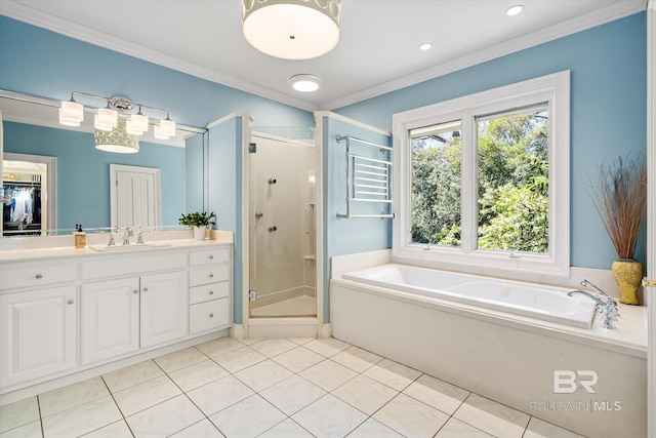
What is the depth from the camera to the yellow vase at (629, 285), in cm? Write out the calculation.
Edge pixels: (627, 259), (627, 304)
True size parallel to the image plane ≈ 29.9 cm
Size in the image = 304 - 259 = 45 px
Focal length ≈ 310 px
Depth = focal length × true size / size in the image = 310 × 29.9 / 45 = 206.0 cm
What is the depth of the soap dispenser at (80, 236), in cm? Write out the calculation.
Edge pixels: (79, 224), (80, 248)
True size parallel to the image plane ≈ 18.6 cm
Size in the image = √((80 - 79)² + (248 - 224)²) = 24 px
Depth = focal length × true size / size in the image = 310 × 18.6 / 24 = 240.2 cm
